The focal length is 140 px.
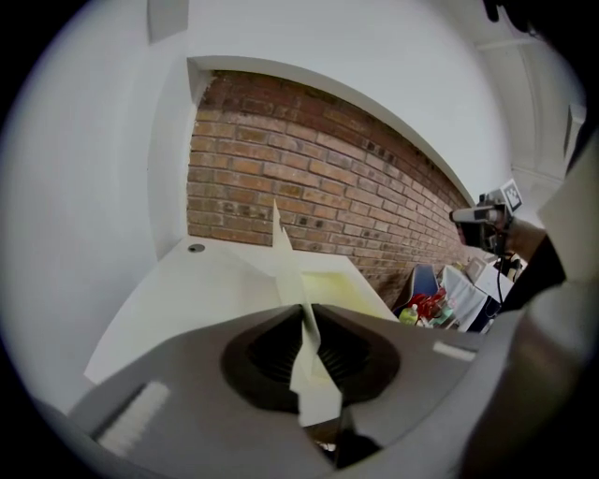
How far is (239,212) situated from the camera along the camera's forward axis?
0.555 metres

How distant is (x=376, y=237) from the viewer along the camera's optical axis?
759 mm

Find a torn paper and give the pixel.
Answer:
(286, 258)

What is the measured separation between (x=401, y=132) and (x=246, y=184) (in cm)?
71.4

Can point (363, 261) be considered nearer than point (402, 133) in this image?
No

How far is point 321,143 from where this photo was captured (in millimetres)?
502

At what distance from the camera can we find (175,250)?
0.433 metres

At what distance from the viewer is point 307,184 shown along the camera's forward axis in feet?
1.852

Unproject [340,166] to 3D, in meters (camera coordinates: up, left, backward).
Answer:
(0.307, -0.171, -0.556)

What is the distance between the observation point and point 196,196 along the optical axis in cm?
48.8

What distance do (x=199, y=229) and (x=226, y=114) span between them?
48.2cm

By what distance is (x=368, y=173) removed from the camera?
59.1 centimetres

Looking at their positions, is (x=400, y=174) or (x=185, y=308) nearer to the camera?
(x=185, y=308)

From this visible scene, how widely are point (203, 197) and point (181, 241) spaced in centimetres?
20.9

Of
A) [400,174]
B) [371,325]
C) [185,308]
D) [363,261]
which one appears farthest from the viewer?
[363,261]

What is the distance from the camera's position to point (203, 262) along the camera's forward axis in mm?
432

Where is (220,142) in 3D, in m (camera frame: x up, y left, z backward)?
(0.359, 0.300, -0.428)

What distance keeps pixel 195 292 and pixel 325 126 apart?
0.728 meters
